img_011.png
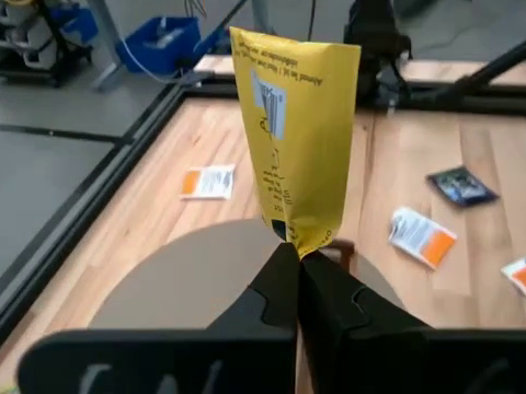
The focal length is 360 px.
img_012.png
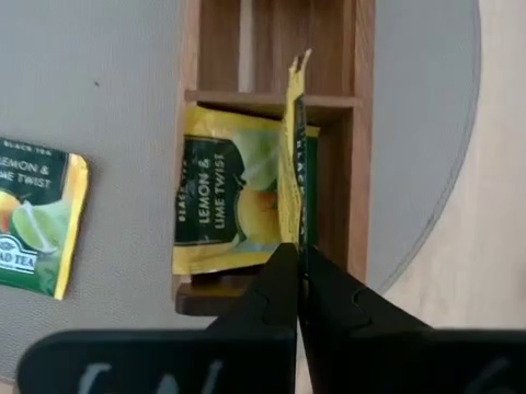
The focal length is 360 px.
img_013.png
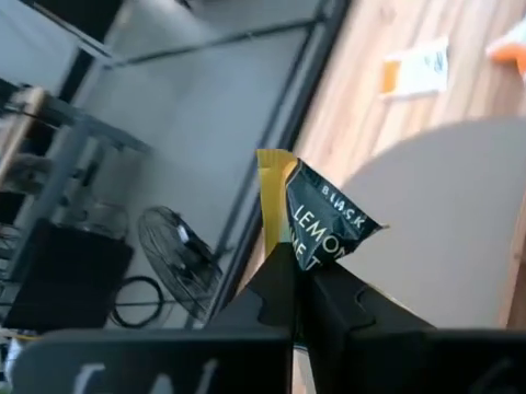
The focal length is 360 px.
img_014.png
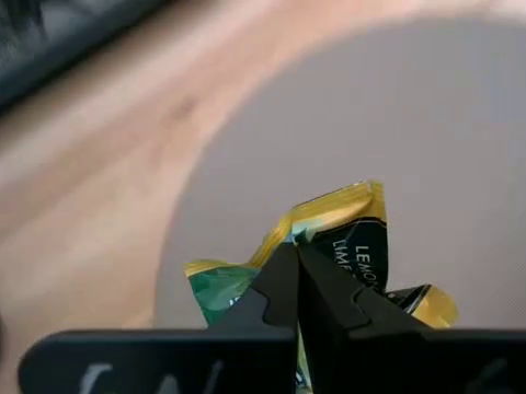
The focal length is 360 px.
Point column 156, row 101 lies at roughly 22.9 centimetres from the camera.
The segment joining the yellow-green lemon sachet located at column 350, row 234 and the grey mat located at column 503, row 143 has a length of 17.0 centimetres.
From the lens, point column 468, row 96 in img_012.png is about 19.8 centimetres away.
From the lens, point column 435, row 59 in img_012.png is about 19.7 centimetres away.
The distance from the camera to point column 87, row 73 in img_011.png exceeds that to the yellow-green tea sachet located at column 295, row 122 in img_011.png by 280.5 centimetres.
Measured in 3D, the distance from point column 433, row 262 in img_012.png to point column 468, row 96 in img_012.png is 9.6 centimetres.
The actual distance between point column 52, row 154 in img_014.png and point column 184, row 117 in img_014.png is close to 8.6 centimetres.
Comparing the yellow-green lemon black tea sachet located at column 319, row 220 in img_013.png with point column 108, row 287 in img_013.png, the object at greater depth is point column 108, row 287 in img_013.png.
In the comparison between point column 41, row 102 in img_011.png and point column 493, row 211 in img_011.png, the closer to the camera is point column 493, row 211 in img_011.png.
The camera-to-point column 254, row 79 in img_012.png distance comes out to 18.8 centimetres.
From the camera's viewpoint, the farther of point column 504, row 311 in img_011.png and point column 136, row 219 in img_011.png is point column 136, row 219 in img_011.png.
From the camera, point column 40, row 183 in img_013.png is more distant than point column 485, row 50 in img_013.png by 211.2 centimetres.
